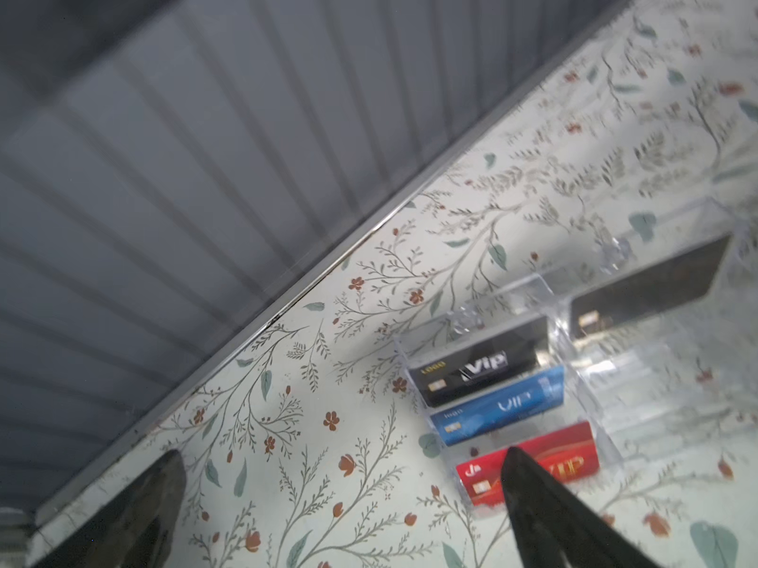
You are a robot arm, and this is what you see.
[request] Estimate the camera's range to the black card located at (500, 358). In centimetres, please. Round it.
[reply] 20 cm
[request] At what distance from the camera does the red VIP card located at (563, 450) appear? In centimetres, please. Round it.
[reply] 20 cm
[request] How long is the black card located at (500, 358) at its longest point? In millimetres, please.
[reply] 84 mm
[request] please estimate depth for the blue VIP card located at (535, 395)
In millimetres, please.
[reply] 204 mm
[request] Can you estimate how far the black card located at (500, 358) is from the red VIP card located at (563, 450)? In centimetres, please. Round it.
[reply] 7 cm
